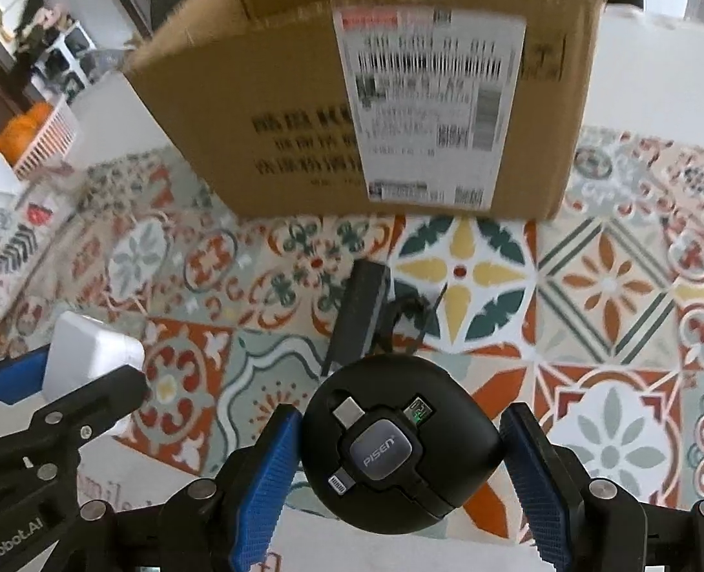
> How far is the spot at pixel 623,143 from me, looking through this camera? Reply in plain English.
The spot at pixel 623,143 sits about 9.5 inches away.
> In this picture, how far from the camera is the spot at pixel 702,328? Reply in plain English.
Looks like 6.6 inches.
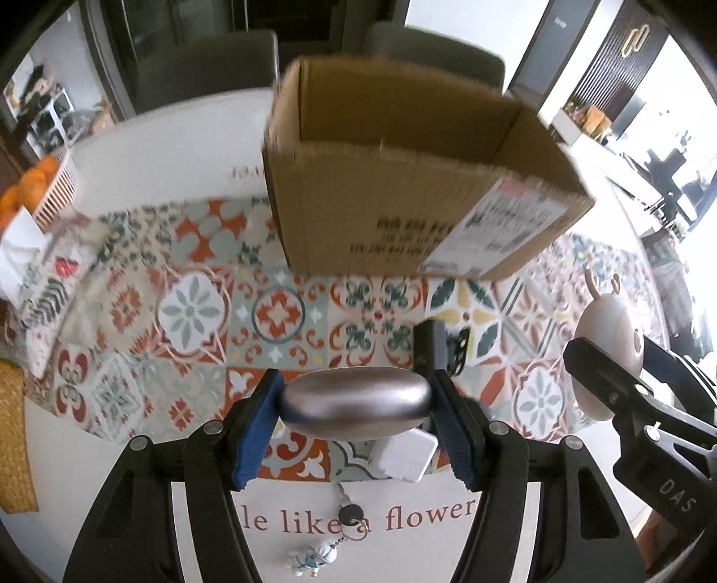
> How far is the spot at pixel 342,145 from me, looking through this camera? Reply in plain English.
The spot at pixel 342,145 sits about 10.4 inches away.
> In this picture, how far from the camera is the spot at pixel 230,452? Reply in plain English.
Looks like 2.7 inches.
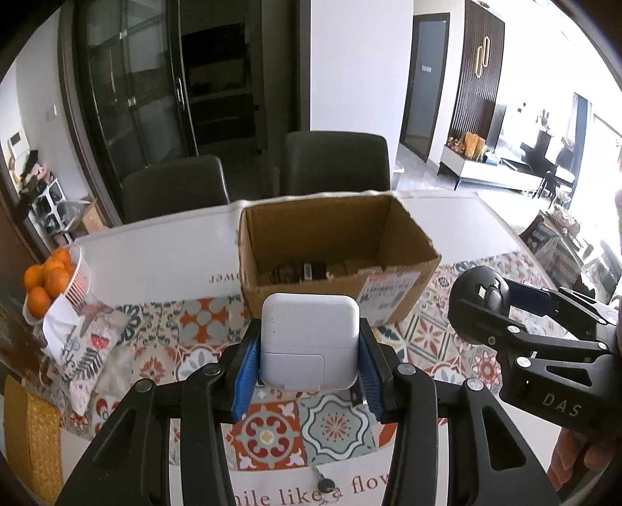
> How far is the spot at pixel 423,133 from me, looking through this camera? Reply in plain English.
The spot at pixel 423,133 sits about 113.6 inches away.
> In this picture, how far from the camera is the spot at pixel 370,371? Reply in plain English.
Looks like 3.1 inches.
